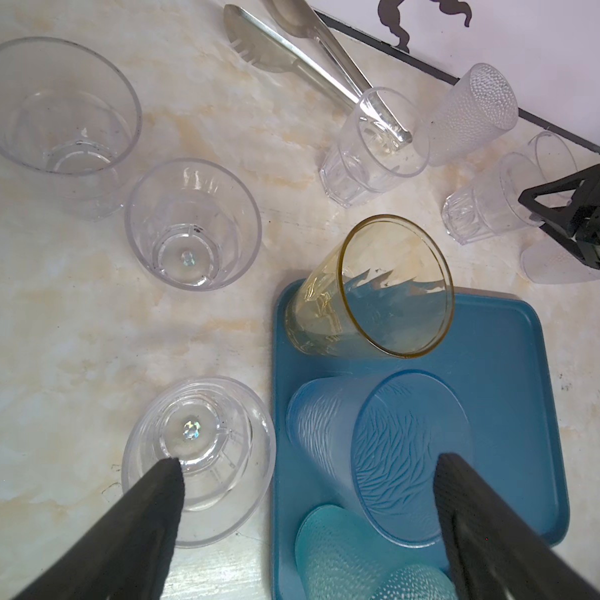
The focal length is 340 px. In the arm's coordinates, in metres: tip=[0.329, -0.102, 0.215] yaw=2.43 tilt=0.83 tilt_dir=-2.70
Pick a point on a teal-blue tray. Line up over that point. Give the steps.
Teal-blue tray: at (489, 359)
Spot straight below the gripper: (205, 418)
Offset right in the picture: about 0.330 m
Offset up in the picture: about 0.054 m
Picture right, in the arm's axes = (cos(yaw), sin(yaw)) = (cos(2.43), sin(2.43)) = (-0.757, 0.653)
Picture up, in the arm's axes = (-sin(yaw), cos(yaw)) = (-0.653, -0.757)
Move = offset right * picture right + offset up * picture up = 0.330 * (-0.757, 0.653) + 0.054 * (-0.653, -0.757) = (-0.285, 0.175) m
New position = tip + move = (0.329, -0.102) + (-0.285, 0.175) = (0.044, 0.073) m
Length of the move = sqrt((-0.285)^2 + 0.175^2) = 0.334 m
Lined up to begin with (within 0.02 m)? 0.334 >= 0.02, so no
